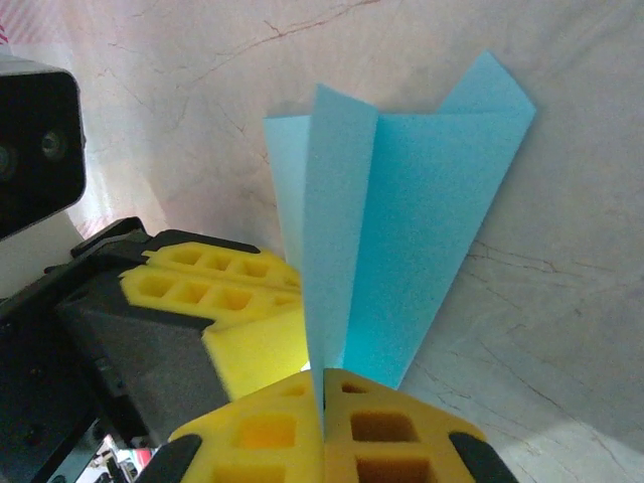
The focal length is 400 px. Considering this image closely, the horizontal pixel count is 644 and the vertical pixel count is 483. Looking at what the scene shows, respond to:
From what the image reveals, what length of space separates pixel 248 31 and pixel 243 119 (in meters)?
0.03

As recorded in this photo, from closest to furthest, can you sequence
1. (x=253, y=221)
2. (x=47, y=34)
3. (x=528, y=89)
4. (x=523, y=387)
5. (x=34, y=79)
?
(x=528, y=89) < (x=523, y=387) < (x=34, y=79) < (x=253, y=221) < (x=47, y=34)

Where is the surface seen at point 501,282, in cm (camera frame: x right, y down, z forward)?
(3.9, 0.8, 8.3)

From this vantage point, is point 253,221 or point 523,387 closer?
point 523,387

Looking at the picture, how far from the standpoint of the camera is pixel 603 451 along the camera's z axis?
0.08 m

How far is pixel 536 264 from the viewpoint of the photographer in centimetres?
7.6

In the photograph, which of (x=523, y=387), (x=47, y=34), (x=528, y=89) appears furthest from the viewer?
(x=47, y=34)

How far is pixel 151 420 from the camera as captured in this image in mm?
122

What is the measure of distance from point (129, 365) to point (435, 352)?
86mm

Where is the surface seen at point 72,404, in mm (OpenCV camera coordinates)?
(-75, 50, 120)

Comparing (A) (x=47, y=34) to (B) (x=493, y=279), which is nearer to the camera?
(B) (x=493, y=279)

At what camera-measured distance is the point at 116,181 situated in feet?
0.98

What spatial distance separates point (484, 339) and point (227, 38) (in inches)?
4.62

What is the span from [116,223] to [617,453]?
0.18m

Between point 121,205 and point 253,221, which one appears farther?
point 121,205

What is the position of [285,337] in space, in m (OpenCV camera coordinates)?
(-0.009, 0.027, 0.115)

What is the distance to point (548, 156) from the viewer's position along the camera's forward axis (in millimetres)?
68

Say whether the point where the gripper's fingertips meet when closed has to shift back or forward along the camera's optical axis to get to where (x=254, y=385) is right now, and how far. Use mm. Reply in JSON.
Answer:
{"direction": "forward", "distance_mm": 20}

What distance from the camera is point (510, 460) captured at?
0.10m

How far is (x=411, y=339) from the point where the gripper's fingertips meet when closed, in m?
0.03

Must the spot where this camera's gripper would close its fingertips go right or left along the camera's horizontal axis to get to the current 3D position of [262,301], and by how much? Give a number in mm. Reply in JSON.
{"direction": "left", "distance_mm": 18}

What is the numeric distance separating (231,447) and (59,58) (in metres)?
0.35

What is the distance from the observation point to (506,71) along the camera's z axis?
2.68 inches

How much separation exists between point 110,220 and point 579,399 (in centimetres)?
38.0

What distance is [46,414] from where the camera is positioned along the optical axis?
111 mm

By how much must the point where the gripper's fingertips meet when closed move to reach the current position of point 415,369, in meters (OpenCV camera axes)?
(0.026, 0.001, 0.020)

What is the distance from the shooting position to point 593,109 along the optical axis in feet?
0.20
